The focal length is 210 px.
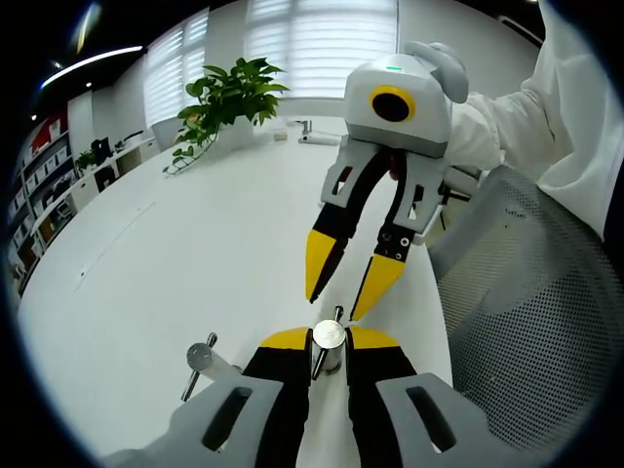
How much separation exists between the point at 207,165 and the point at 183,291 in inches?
19.36

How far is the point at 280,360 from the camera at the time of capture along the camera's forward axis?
0.074 meters

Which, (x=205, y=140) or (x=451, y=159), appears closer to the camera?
(x=451, y=159)

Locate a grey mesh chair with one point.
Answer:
(526, 323)

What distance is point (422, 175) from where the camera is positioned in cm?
13.1

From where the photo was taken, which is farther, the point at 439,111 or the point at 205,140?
the point at 205,140

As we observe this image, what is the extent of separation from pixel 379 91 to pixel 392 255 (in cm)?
10.2

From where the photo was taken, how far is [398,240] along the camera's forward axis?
0.416ft

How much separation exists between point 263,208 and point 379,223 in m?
0.195

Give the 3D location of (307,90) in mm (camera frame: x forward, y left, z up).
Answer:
(1834, 189, 1618)

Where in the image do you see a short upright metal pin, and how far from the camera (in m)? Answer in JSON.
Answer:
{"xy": [329, 343], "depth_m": 0.110}

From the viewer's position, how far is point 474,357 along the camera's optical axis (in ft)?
0.488

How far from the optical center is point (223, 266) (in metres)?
0.233

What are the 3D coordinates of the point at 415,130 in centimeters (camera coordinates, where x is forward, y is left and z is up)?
(11.0, -5.8, 6.9)

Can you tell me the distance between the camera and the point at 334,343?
0.110 m

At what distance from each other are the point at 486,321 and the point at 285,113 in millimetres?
2460

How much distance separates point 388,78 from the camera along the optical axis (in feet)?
0.285

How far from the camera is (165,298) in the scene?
184 mm

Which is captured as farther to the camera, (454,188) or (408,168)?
(454,188)

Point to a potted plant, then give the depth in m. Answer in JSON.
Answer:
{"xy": [230, 97], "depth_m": 0.508}
